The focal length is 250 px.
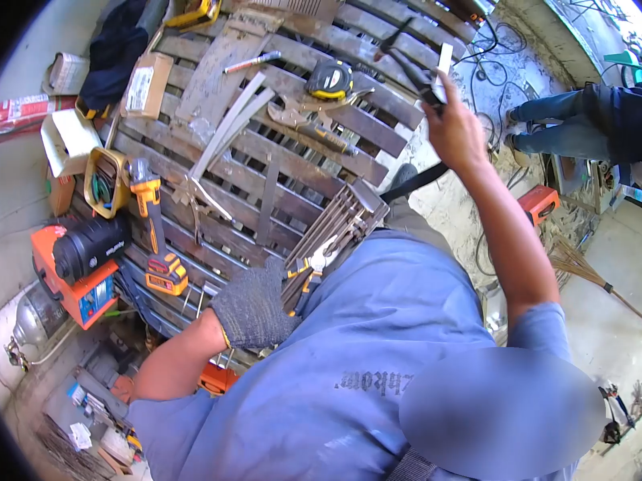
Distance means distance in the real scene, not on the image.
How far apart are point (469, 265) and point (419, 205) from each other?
0.598m

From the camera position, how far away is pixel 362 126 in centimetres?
47.3

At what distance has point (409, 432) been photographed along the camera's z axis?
148 millimetres

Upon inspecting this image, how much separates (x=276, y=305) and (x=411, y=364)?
0.186 m

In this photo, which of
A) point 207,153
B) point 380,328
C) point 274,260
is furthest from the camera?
point 207,153

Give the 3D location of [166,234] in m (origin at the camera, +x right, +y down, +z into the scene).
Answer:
(-0.436, -0.018, 0.599)

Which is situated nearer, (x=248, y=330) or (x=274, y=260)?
(x=248, y=330)

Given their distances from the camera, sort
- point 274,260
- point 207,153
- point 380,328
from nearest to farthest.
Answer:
point 380,328 → point 274,260 → point 207,153

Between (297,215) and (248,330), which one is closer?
(248,330)

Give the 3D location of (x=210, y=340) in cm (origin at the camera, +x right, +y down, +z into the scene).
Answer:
(-13.8, 12.1, 26.5)

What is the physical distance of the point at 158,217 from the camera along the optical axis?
1.747ft

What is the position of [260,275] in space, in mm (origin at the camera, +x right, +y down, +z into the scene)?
(-83, 47, 328)

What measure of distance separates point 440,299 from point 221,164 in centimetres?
51.0

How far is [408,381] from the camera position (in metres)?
0.203

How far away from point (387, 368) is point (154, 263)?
1.990ft

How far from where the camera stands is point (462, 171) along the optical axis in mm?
318

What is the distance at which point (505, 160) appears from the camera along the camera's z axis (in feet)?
4.047

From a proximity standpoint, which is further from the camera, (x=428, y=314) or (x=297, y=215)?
(x=297, y=215)

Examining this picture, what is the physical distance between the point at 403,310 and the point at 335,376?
0.369ft

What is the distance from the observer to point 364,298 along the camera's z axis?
30.0 centimetres

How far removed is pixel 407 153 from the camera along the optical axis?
128.2cm

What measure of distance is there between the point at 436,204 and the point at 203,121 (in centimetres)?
134.3

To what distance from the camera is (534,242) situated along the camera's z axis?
10.13 inches
